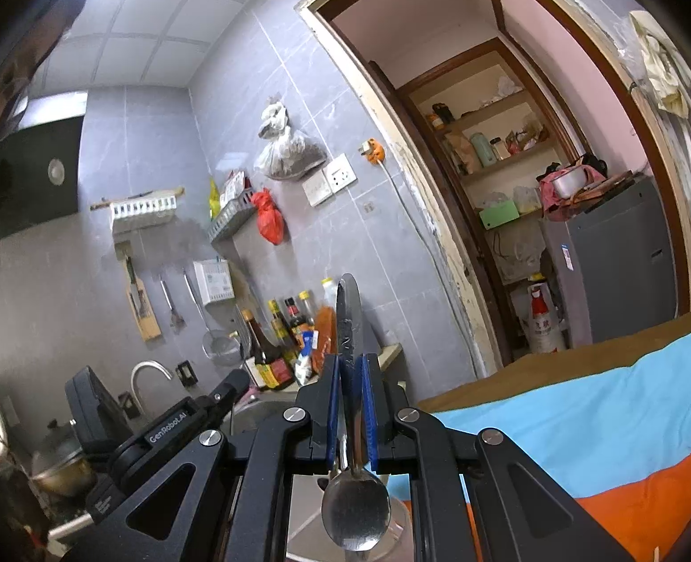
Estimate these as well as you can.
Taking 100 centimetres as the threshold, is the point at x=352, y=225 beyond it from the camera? no
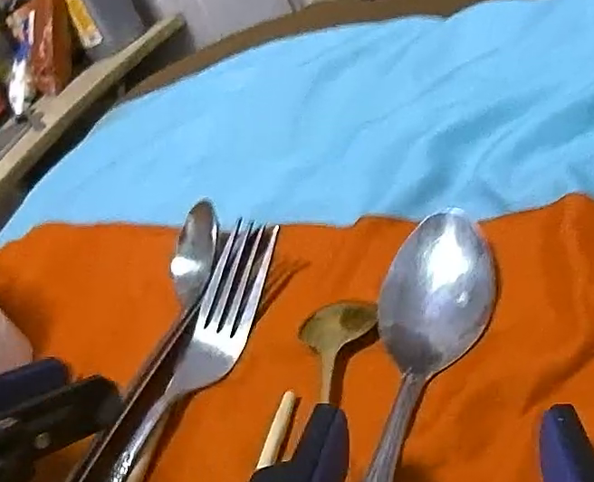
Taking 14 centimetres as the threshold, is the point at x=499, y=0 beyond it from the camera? yes
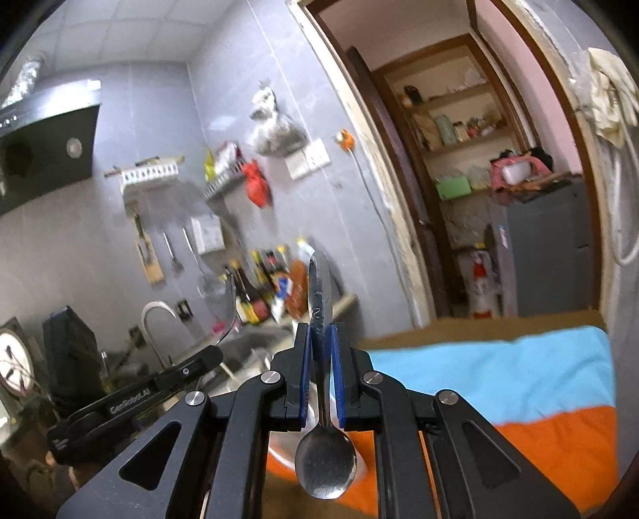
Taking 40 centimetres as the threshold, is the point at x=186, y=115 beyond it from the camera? yes
